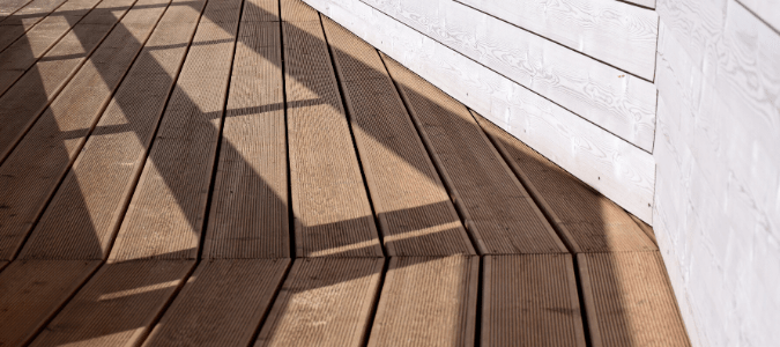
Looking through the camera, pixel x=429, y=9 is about 9 feet away.
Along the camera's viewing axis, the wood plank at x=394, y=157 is 7 feet out.
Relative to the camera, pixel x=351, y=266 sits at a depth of 6 feet.
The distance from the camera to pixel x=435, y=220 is 6 feet.
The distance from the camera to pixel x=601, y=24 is 6 feet.
